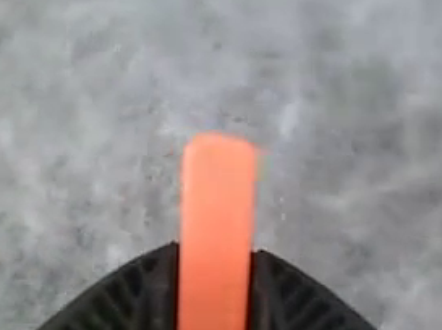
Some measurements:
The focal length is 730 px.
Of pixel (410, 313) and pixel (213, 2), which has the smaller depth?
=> Pixel (213, 2) is nearer.
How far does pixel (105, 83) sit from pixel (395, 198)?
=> About 6.9 cm.
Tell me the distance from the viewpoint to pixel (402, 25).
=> That's 15.0 cm.
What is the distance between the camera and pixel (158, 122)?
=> The depth is 15.3 cm.
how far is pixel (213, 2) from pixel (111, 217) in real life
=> They're about 5.1 cm apart.
